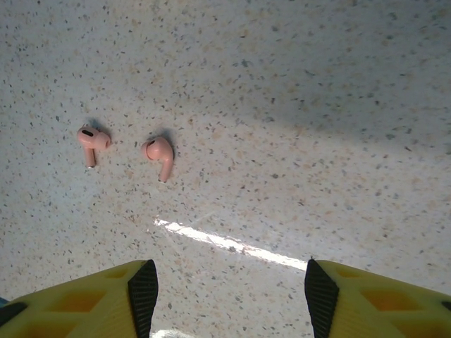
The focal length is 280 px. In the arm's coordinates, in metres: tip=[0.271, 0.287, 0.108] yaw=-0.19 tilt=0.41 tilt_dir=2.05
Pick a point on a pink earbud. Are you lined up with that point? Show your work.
Pink earbud: pixel (157, 149)
Where the gripper would land: (267, 203)
Offset right in the picture ≈ -0.072 m
Offset up in the picture ≈ 0.037 m
Picture right, in the arm's axes = (cos(yaw), sin(yaw)) = (cos(-0.19), sin(-0.19)) = (0.982, -0.189)
Picture up, in the arm's axes = (-sin(yaw), cos(yaw)) = (0.189, 0.982)
Move = offset right · picture right + offset up · picture up = -0.072 · (0.982, -0.189) + 0.037 · (0.189, 0.982) = (-0.064, 0.050) m
Target = tip + move = (0.271, 0.287) + (-0.064, 0.050) = (0.207, 0.337) m
Distance to move = √((-0.064)² + 0.050²) = 0.081 m
Lined up (within 0.02 m)? 0.081 ≥ 0.02, so no
